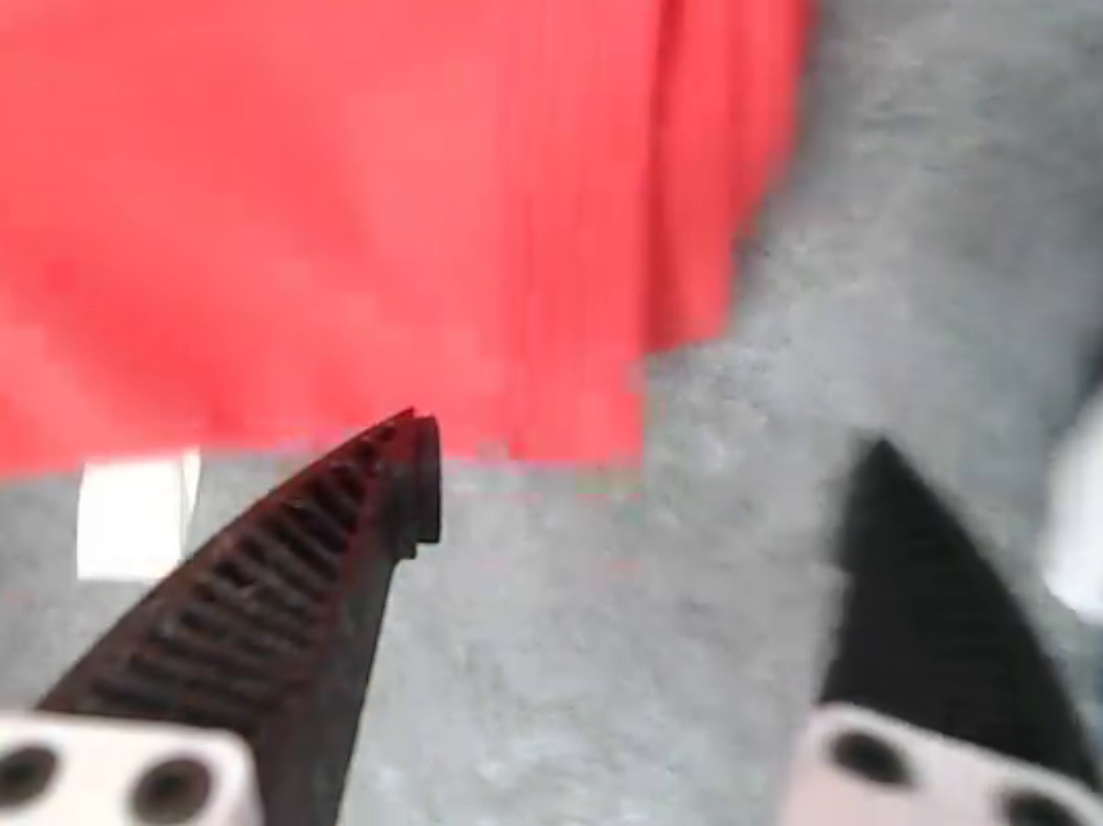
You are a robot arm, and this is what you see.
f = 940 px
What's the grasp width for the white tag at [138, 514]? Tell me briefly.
About 0.9 inches.
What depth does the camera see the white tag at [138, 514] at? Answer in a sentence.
I'd estimate 7.2 inches.
